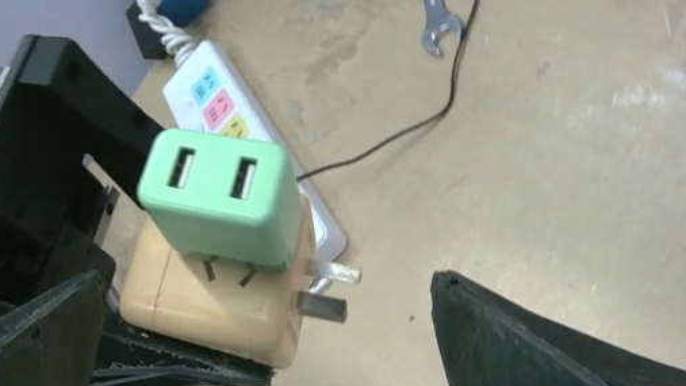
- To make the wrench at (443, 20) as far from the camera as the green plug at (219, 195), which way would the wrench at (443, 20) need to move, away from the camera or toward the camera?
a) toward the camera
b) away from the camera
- a
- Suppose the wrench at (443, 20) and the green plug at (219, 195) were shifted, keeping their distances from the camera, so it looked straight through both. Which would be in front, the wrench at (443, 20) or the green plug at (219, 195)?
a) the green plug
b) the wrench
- a
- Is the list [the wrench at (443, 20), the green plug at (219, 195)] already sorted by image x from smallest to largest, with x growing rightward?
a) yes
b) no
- b
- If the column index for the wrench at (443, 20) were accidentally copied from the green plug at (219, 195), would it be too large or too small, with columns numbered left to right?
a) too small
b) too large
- a
